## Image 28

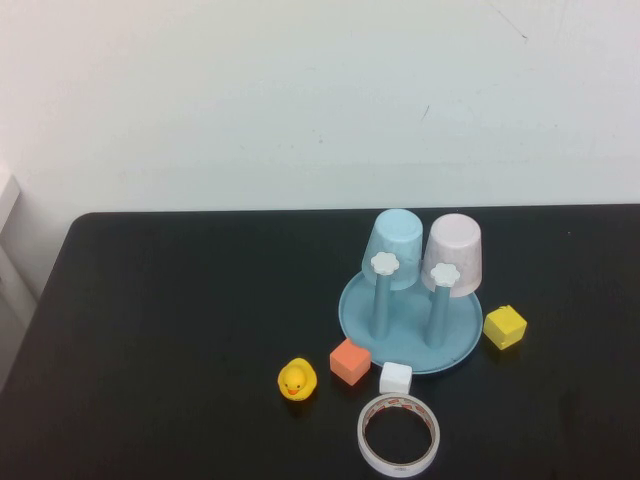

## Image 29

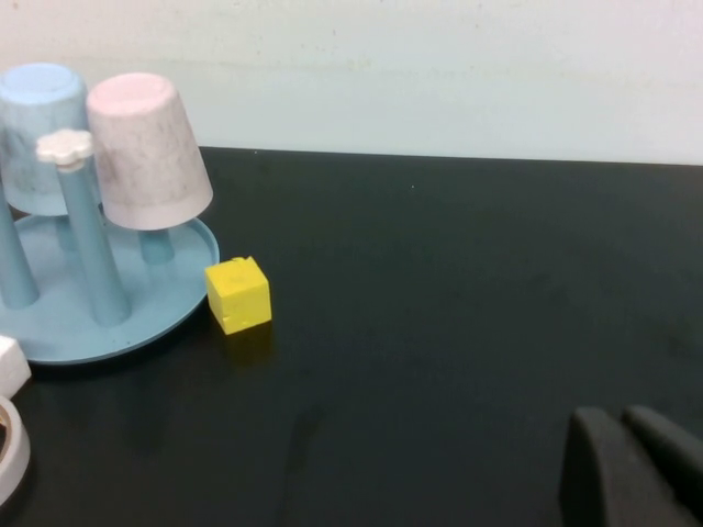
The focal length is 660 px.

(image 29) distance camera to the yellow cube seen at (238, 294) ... 38.1 centimetres
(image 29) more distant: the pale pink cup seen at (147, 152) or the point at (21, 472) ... The pale pink cup seen at (147, 152)
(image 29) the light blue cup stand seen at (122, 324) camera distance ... 38.9 centimetres
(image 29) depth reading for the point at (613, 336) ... 39.5 centimetres
